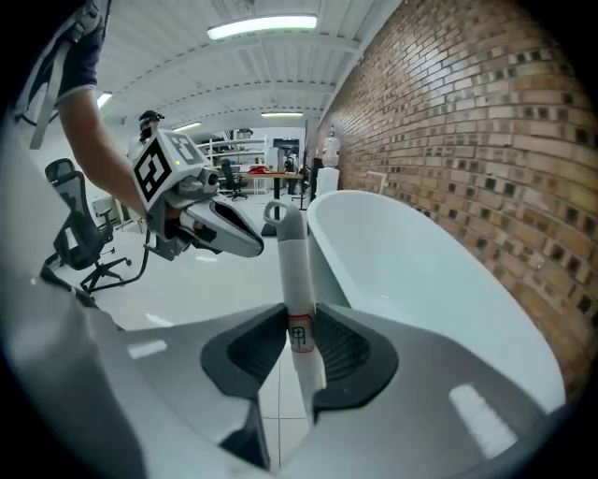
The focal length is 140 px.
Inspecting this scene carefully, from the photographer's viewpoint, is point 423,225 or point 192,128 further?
point 192,128

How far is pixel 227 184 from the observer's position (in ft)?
11.511

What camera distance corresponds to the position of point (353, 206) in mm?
714

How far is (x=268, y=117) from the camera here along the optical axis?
3668 mm

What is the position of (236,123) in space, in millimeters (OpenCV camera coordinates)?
(-2183, -3703, 3716)

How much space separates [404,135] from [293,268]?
3.952 ft

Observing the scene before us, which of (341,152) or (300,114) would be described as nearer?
(341,152)

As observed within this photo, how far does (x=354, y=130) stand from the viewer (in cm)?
152.4

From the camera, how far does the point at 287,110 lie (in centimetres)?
355.2

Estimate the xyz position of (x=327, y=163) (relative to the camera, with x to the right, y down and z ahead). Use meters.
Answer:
(0.368, -1.081, 1.959)

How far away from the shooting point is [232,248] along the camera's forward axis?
0.162m

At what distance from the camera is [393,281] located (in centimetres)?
68.3

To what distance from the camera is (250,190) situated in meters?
4.292

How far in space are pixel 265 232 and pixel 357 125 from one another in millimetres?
1758

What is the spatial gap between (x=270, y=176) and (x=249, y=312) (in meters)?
1.443

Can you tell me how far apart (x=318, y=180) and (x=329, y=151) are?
0.468 meters

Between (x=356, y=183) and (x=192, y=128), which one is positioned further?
(x=192, y=128)

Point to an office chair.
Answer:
[79, 239]
